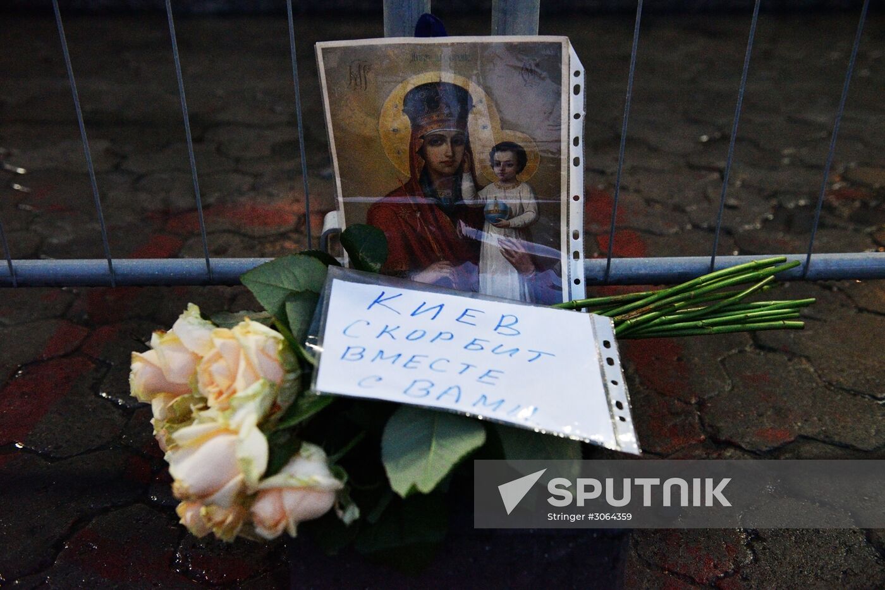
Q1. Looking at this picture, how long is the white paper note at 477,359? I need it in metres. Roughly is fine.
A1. At full length, the white paper note at 477,359 measures close to 0.23 metres.

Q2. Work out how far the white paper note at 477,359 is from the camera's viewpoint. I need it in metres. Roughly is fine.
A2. From where the picture was taken, the white paper note at 477,359 is about 0.95 metres away.

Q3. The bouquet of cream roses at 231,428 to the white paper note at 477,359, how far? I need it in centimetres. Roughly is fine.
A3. A string stretched from the bouquet of cream roses at 231,428 to the white paper note at 477,359 would measure 19 centimetres.

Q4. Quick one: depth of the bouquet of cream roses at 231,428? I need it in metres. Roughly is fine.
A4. From the viewpoint of this photo, the bouquet of cream roses at 231,428 is 0.87 metres away.

